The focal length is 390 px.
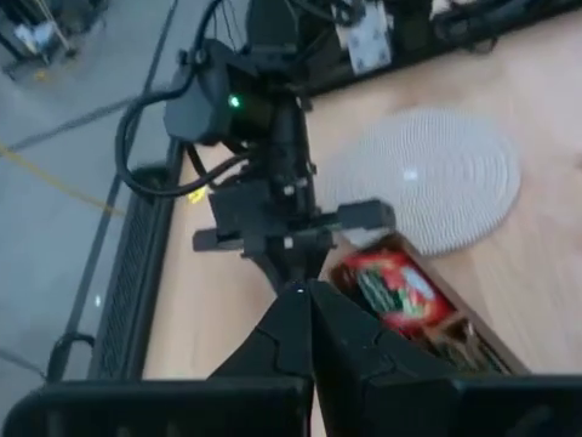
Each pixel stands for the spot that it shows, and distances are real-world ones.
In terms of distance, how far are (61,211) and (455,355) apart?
239.2cm

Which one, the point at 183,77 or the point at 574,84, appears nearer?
the point at 183,77

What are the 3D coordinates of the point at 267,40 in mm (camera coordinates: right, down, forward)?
(-21, -150, 332)

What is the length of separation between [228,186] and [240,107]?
0.241 ft

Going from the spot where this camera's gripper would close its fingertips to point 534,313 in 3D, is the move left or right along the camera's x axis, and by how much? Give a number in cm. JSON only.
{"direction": "right", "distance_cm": 18.7}

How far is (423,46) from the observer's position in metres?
0.516

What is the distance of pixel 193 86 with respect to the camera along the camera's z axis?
27.6cm

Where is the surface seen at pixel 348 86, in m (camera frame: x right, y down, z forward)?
(0.078, -0.182, 0.549)

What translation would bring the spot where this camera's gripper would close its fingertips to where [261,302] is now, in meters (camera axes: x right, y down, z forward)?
(-0.035, 0.068, 0.301)

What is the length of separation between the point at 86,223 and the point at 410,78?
197.0 centimetres

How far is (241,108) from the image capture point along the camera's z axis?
28.5 cm

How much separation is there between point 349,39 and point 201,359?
0.469 m

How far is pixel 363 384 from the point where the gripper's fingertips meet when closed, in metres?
0.049

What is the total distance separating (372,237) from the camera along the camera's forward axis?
0.400 metres

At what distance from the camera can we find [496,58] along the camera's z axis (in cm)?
48.1

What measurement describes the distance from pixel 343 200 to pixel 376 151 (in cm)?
7.3

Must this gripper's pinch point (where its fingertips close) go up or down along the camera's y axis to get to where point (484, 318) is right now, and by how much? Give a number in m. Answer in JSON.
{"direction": "down", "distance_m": 0.062}

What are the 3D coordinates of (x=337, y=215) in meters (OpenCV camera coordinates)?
(0.035, -0.002, 0.302)

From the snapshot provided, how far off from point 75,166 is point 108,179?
393 mm

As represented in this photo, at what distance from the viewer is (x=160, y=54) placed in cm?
285.3

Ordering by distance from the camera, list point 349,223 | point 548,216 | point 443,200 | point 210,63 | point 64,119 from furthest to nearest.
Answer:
point 64,119 > point 443,200 > point 548,216 > point 349,223 > point 210,63

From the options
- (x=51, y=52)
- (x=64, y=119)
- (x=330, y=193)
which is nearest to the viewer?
(x=330, y=193)

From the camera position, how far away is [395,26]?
0.514 m

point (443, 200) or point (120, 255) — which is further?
point (120, 255)

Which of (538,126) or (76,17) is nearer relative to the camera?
(538,126)

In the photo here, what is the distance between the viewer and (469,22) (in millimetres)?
505

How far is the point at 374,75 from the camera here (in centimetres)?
53.9
